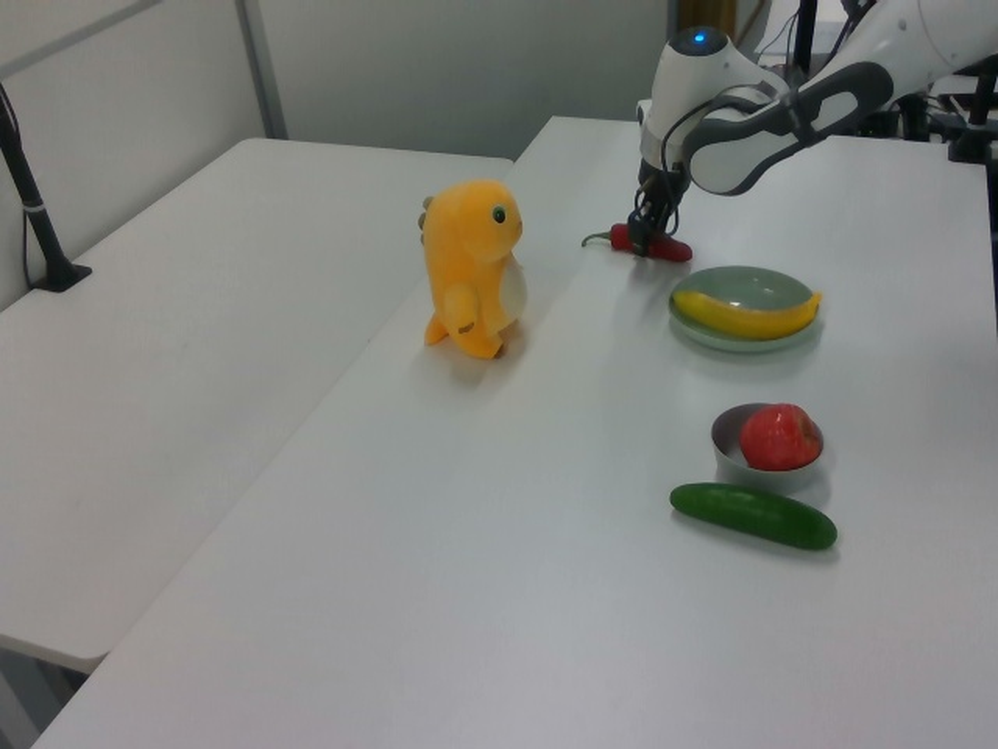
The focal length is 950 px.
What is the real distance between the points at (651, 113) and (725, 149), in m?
0.174
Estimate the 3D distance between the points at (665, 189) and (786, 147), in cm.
25.3
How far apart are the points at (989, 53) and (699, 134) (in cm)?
31.3
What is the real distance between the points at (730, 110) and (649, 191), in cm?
21.6
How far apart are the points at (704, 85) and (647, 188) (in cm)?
19.4
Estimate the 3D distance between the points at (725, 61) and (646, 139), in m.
0.160
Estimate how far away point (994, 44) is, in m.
0.962
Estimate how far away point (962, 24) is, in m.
0.953
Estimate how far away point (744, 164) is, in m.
1.127
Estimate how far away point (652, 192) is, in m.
1.342
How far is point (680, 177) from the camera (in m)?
1.313
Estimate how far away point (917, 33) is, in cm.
98.5
